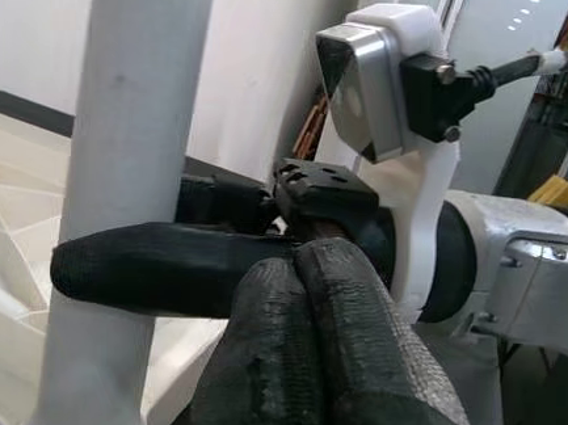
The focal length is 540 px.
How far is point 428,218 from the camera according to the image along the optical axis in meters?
0.170

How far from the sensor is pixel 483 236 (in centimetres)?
20.2

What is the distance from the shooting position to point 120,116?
124 mm

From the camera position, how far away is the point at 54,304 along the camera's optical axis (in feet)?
0.462

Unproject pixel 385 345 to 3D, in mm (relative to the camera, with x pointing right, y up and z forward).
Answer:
(12, -15, 62)

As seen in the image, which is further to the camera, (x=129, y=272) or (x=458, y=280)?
(x=458, y=280)

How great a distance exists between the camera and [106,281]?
12.9cm

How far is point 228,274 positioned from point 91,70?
0.193 feet

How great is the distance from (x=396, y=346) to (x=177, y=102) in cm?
8.7

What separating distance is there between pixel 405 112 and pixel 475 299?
0.088 meters

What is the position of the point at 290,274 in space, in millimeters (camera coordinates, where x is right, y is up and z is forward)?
(1, -9, 79)

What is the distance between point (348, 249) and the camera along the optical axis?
8.2cm

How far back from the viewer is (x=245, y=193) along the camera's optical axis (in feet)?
0.602

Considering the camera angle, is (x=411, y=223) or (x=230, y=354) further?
(x=411, y=223)

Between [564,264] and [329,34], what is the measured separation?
0.123m

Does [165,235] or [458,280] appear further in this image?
[458,280]

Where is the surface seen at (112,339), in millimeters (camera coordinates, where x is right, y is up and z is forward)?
(-45, -34, 140)

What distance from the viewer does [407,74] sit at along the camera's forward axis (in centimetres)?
15.4

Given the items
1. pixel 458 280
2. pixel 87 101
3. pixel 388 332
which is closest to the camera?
pixel 388 332

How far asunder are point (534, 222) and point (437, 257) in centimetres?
5.0

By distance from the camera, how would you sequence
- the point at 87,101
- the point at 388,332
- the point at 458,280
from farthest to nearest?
1. the point at 458,280
2. the point at 87,101
3. the point at 388,332

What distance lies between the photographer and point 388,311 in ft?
0.223
